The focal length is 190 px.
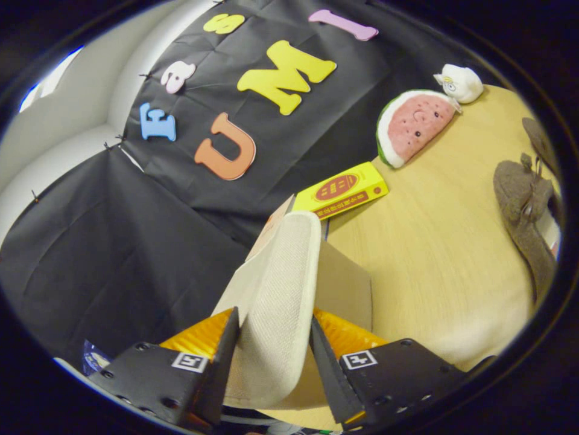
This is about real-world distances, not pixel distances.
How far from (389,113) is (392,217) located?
31.3 cm

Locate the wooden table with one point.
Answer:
[445, 253]

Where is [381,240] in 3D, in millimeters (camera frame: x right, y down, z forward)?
(176, 48, 340)

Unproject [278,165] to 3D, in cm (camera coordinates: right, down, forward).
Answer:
(-4.8, -26.6, 84.7)

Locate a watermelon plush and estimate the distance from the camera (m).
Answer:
[414,125], 0.351 m

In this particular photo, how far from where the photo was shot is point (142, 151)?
0.890 meters

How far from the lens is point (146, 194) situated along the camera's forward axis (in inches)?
34.83

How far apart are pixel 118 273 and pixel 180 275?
34.2 cm

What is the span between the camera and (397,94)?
52.2cm

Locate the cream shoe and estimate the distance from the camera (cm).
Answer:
(276, 301), 12.6 cm

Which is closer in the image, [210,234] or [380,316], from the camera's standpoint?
[380,316]

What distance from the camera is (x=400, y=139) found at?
1.271ft

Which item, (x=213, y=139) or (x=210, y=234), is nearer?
(x=213, y=139)

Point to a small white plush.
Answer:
[459,82]

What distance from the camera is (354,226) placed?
45.8 cm

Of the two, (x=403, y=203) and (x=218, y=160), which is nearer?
(x=403, y=203)

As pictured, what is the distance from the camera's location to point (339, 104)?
0.626 m

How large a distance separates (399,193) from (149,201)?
3.756 feet

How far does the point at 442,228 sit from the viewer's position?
0.737 ft

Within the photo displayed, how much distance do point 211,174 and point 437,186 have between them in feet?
3.194

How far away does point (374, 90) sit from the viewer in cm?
54.4

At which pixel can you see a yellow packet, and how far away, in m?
(341, 191), 0.492 m

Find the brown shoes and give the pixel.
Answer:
(527, 217)
